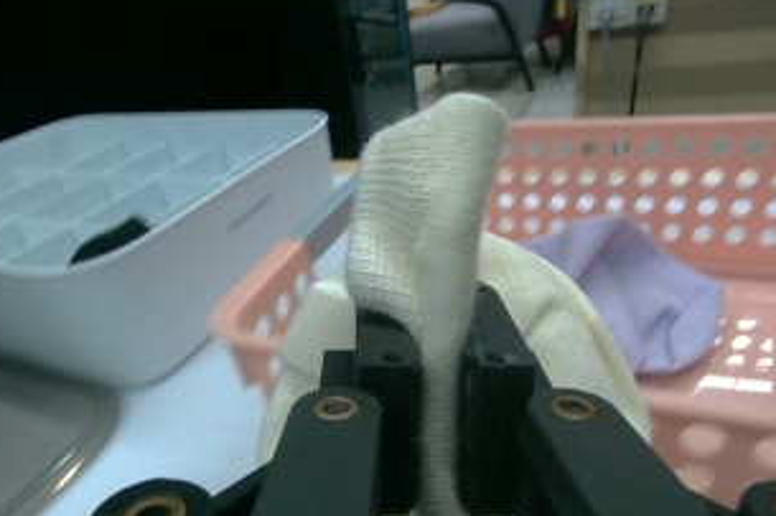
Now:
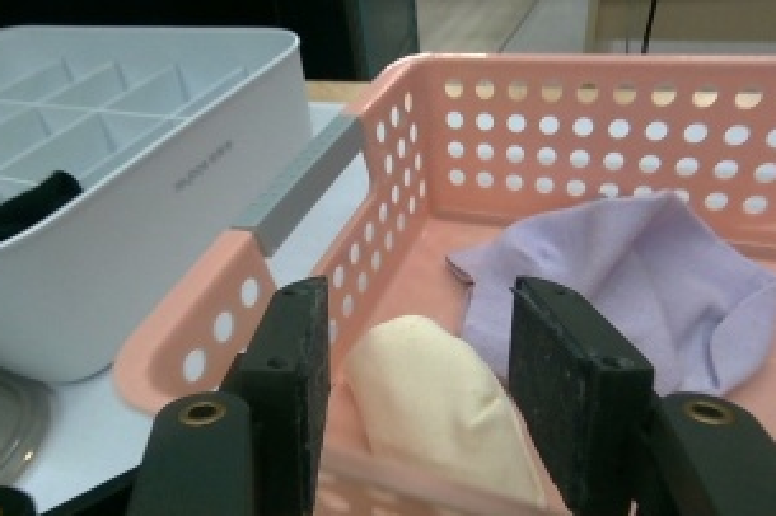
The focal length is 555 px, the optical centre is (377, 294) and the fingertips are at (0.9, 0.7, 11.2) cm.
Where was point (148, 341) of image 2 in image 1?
[231, 307]
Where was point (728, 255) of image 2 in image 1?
[683, 270]
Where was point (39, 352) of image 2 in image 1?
[117, 357]
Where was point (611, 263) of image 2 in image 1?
[581, 271]
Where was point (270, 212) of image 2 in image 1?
[316, 227]
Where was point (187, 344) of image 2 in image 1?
[258, 313]
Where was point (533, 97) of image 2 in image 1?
[544, 156]
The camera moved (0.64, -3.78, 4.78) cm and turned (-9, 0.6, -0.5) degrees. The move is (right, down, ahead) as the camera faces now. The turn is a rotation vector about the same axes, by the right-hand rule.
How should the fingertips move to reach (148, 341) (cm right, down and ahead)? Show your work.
Same point in image 1: (231, 307)
Lens distortion: small
With the camera's turn undone = (231, 307) rotated by (9, -0.6, 0.5) degrees = (224, 218)
Shift in y = 218 - 341 = -123 px
Pixels from centre = 218 - 294 = -76 px
Depth = (focal length * move down - pixels from centre * move ahead) / shift = (555 * (-3.78) - (-76) * 4.78) / (-123) = (-2097.9 - (-363.28)) / (-123) = -1734.62 / (-123) = 14.1 cm
Right of the camera = (x - centre x) * depth / focal length = (148 - 377) * 14.1 / 555 = -5.8 cm
Down from the camera = (y - centre y) * depth / focal length = (341 - 294) * 14.1 / 555 = 1.2 cm
Offset = (right, down, depth) - fingertips = (-5.8, 1.2, 14.1) - (0.9, 0.7, 11.2) = (-6.7, 0.5, 2.9) cm
If I closed now, would that point be between the fingertips? no
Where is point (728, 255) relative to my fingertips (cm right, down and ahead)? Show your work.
Same point in image 1: (683, 270)
Lens distortion: small
With the camera's turn undone = (683, 270) rotated by (9, -0.6, 0.5) degrees = (682, 184)
Shift in y = 184 - 255 = -71 px
Pixels from centre = 184 - 294 = -110 px
Depth = (focal length * move down - pixels from centre * move ahead) / shift = (555 * (-3.78) - (-110) * 4.78) / (-71) = (-2097.9 - (-525.8)) / (-71) = -1572.1 / (-71) = 22.1 cm
Right of the camera = (x - centre x) * depth / focal length = (728 - 377) * 22.1 / 555 = 14.0 cm
Down from the camera = (y - centre y) * depth / focal length = (255 - 294) * 22.1 / 555 = -1.6 cm
Offset = (right, down, depth) - fingertips = (14.0, -1.6, 22.1) - (0.9, 0.7, 11.2) = (13.1, -2.3, 10.9) cm
If I closed now, would that point be between the fingertips? no
